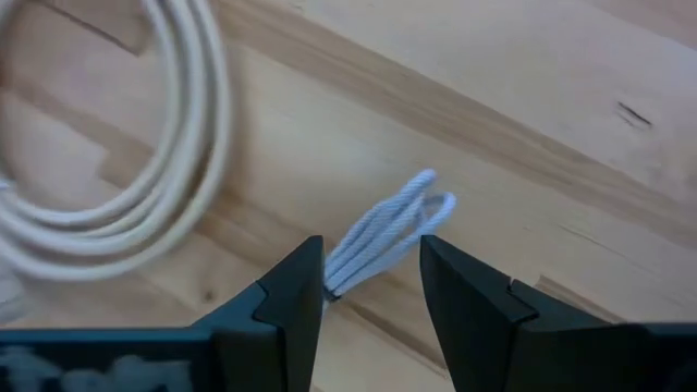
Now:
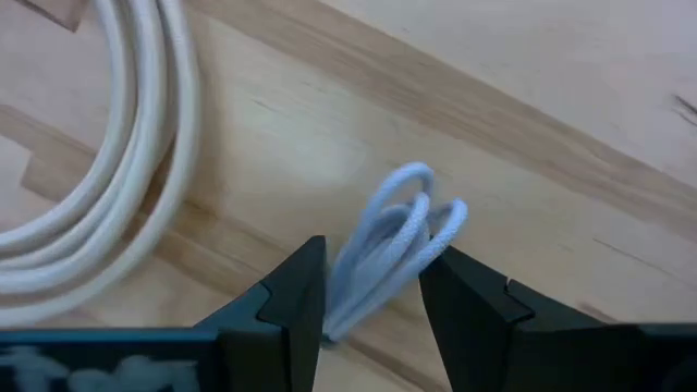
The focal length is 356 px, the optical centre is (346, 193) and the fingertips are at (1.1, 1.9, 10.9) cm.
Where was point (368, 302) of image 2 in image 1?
[363, 272]
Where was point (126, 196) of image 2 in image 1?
[176, 184]
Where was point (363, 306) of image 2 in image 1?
[358, 275]
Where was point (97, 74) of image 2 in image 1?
[156, 89]
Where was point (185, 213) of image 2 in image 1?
[221, 198]
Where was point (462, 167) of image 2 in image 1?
[444, 163]
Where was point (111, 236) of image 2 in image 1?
[163, 217]
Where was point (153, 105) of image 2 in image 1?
[197, 113]
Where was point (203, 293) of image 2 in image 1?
[232, 262]
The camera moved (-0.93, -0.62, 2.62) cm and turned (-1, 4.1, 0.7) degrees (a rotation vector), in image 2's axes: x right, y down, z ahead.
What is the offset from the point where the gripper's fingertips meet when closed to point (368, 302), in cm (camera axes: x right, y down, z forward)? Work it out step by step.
Same point in image 1: (363, 272)
Lens distortion: small
With the camera's turn undone = (363, 272) rotated by (1, -4.1, -0.7) degrees = (338, 265)
Parallax in y = 265 - 302 = -37 px
Pixels from centre = 265 - 193 = 72 px
Depth = (focal length * move down - pixels from centre * move ahead) / parallax = (356 * (-0.62) - 72 * 2.62) / (-37) = (-220.72 - 188.64) / (-37) = -409.36 / (-37) = 11.1 cm
Right of the camera = (x - centre x) * depth / focal length = (368 - 346) * 11.1 / 356 = 0.7 cm
Down from the camera = (y - centre y) * depth / focal length = (302 - 193) * 11.1 / 356 = 3.4 cm
Offset = (right, down, depth) - fingertips = (0.7, 3.4, 11.1) - (1.1, 1.9, 10.9) = (-0.4, 1.5, 0.2) cm
If I closed now, would that point be between the fingertips? maybe
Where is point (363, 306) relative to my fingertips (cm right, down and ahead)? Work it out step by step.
Same point in image 1: (358, 275)
Lens distortion: small
With the camera's turn undone = (358, 275) rotated by (1, -4.1, -0.7) degrees = (333, 268)
Parallax in y = 268 - 306 = -38 px
Pixels from centre = 268 - 193 = 75 px
Depth = (focal length * move down - pixels from centre * move ahead) / parallax = (356 * (-0.62) - 75 * 2.62) / (-38) = (-220.72 - 196.5) / (-38) = -417.22 / (-38) = 11.0 cm
Right of the camera = (x - centre x) * depth / focal length = (363 - 346) * 11.0 / 356 = 0.5 cm
Down from the camera = (y - centre y) * depth / focal length = (306 - 193) * 11.0 / 356 = 3.5 cm
Offset = (right, down, depth) - fingertips = (0.5, 3.5, 11.0) - (1.1, 1.9, 10.9) = (-0.6, 1.6, 0.1) cm
If I closed now, would that point be between the fingertips? maybe
